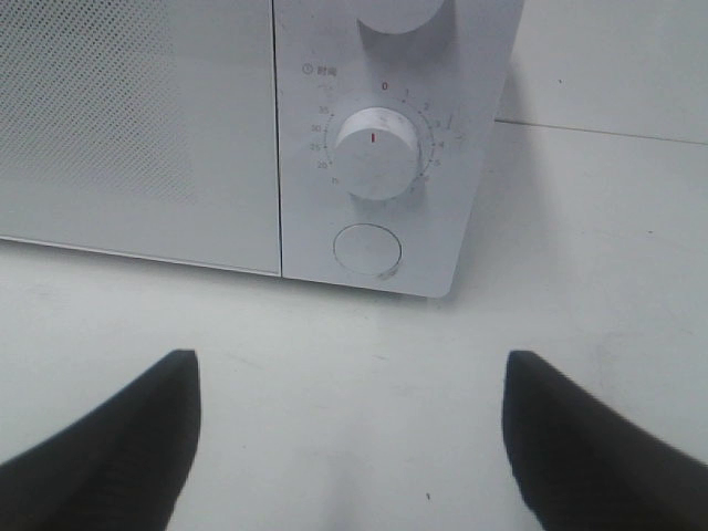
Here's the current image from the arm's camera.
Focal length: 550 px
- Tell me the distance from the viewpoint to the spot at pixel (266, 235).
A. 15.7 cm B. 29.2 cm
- B
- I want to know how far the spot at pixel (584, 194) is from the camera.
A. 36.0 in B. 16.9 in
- B
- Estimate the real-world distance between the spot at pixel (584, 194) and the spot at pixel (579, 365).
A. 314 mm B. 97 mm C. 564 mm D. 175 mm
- D
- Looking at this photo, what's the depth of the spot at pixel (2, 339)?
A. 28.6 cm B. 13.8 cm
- A
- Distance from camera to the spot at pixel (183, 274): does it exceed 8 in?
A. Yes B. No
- A
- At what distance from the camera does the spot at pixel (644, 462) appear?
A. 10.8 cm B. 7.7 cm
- B
